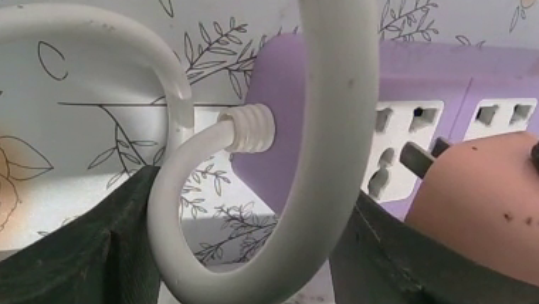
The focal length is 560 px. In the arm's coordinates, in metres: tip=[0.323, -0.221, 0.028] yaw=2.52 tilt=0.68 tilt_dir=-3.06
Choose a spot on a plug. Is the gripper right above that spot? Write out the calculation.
Plug: pixel (500, 210)
Going straight down, the gripper lands at: (224, 163)
Error right in the image ≈ 0.020 m
Error up in the image ≈ 0.020 m, after correcting for the viewing angle (in raw pixels, the point is below the landing spot)
Image right, in the arm's axes = (cos(yaw), sin(yaw)) = (cos(2.52), sin(2.52)) = (-0.813, 0.582)
Image up, in the arm's axes = (-sin(yaw), cos(yaw)) = (-0.582, -0.813)
Move = error right · image right + error up · image up = 0.020 · (-0.813, 0.582) + 0.020 · (-0.582, -0.813) = (-0.028, -0.005) m
Goal = tip + move = (0.323, -0.221) + (-0.028, -0.005) = (0.295, -0.226) m
Distance to move = √((-0.028)² + (-0.005)²) = 0.028 m
Lined up (within 0.02 m)? 0.028 ≥ 0.02, so no
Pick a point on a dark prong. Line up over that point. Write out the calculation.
Dark prong: pixel (414, 157)
Going straight down, the gripper lands at: (224, 163)
Error right in the image ≈ 0.040 m
Error up in the image ≈ 0.006 m
Image right, in the arm's axes = (cos(yaw), sin(yaw)) = (cos(2.52), sin(2.52)) = (-0.813, 0.582)
Image up, in the arm's axes = (-sin(yaw), cos(yaw)) = (-0.582, -0.813)
Move = error right · image right + error up · image up = 0.040 · (-0.813, 0.582) + 0.006 · (-0.582, -0.813) = (-0.036, 0.018) m
Goal = tip + move = (0.323, -0.221) + (-0.036, 0.018) = (0.287, -0.203) m
Distance to move = √((-0.036)² + 0.018²) = 0.040 m
Lined up to begin with (within 0.02 m)? 0.040 ≥ 0.02, so no
